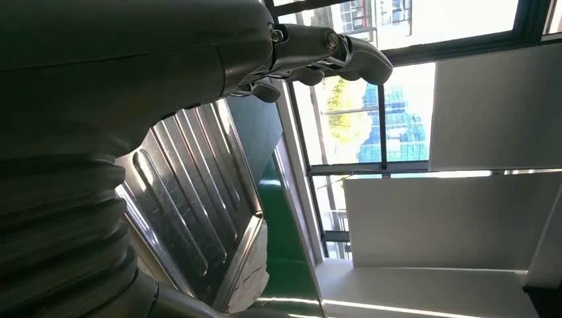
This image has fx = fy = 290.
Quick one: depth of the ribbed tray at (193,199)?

roughly 36cm

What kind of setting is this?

It is an indoor space with pale walls and dark-framed windows that let in bright daylight.

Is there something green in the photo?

Yes, there is.

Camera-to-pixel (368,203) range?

roughly 257cm

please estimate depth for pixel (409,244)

roughly 260cm

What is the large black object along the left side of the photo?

It is part of a robot's hand, with its fingers reaching toward the top middle.

